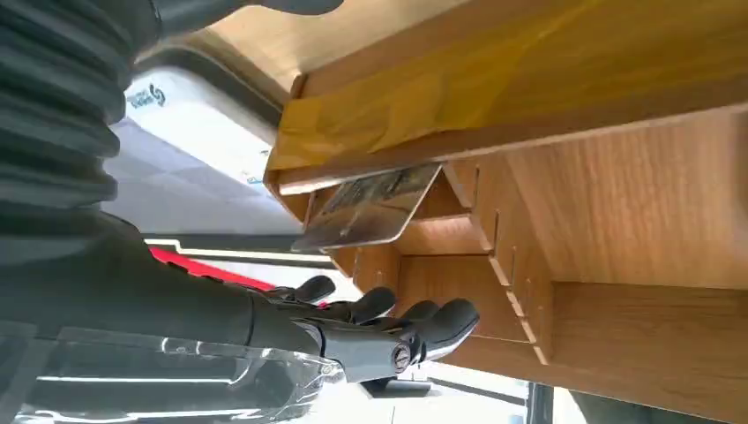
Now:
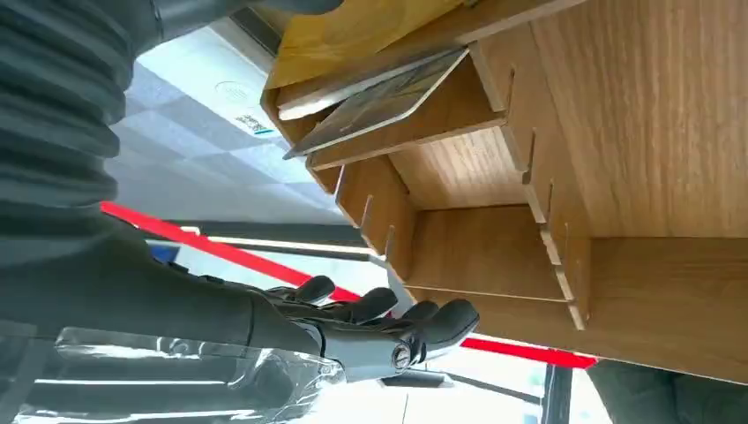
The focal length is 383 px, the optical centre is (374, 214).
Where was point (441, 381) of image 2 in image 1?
[427, 390]
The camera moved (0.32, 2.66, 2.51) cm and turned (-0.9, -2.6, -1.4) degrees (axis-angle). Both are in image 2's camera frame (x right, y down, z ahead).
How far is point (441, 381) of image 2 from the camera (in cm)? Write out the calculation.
Match in image 1: (427, 390)
Lens distortion: small
Without the rotation = (427, 390) rotated by (0.9, 2.6, 1.4) degrees = (440, 385)
Shift in y = 385 - 381 = 4 px, too small to triangulate
Depth by eye ~ 129.2 cm
